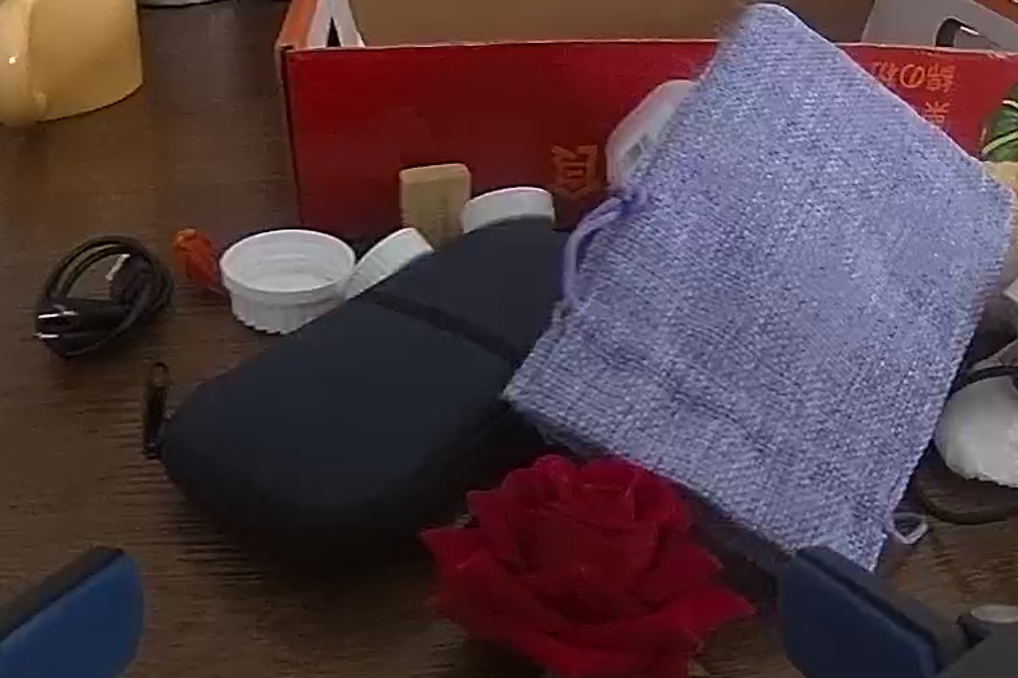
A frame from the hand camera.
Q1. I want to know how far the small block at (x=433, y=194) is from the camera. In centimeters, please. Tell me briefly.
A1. The small block at (x=433, y=194) is at a depth of 32.4 centimeters.

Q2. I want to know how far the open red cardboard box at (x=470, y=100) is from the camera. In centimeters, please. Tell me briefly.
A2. The open red cardboard box at (x=470, y=100) is at a depth of 32.5 centimeters.

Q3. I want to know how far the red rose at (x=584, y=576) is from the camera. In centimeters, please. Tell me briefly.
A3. The red rose at (x=584, y=576) is at a depth of 17.4 centimeters.

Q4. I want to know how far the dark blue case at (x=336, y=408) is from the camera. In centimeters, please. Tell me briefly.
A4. The dark blue case at (x=336, y=408) is at a depth of 22.1 centimeters.

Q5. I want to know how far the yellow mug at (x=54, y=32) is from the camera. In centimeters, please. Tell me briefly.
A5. The yellow mug at (x=54, y=32) is at a depth of 46.2 centimeters.

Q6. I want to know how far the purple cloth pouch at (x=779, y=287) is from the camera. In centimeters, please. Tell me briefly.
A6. The purple cloth pouch at (x=779, y=287) is at a depth of 22.5 centimeters.

